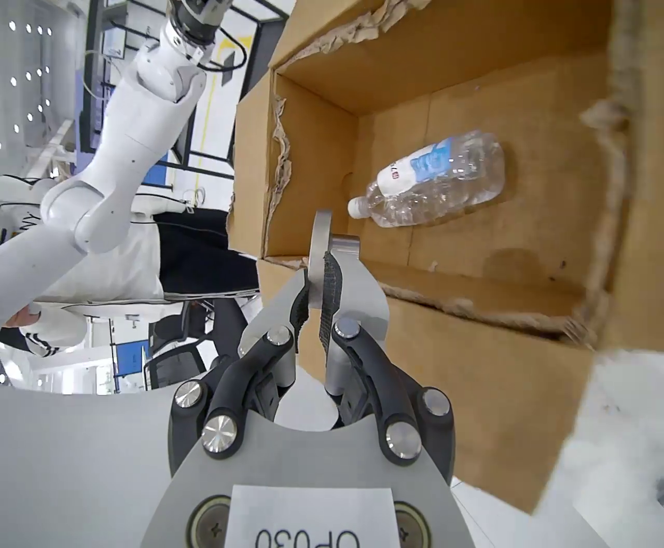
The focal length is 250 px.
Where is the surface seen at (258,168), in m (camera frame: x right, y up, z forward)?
(-0.079, 0.138, 0.345)

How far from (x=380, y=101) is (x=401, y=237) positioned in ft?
0.645

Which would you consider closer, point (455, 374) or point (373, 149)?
point (455, 374)

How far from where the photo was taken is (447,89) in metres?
0.286

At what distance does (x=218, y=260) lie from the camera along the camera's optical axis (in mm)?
878

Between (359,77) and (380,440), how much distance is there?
366 mm

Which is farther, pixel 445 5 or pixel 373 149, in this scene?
pixel 373 149

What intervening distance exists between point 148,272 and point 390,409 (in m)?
0.836

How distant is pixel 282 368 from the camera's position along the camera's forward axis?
83mm

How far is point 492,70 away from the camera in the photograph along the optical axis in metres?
0.241

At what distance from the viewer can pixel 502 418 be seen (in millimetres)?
157

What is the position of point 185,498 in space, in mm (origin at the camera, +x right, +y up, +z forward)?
(-27, -49, 52)

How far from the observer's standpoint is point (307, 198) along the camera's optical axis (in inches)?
14.93

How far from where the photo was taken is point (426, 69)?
26.0 cm

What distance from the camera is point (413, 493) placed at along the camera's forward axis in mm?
54

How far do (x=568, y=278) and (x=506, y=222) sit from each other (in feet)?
0.253

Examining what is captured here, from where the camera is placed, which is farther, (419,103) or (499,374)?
(419,103)
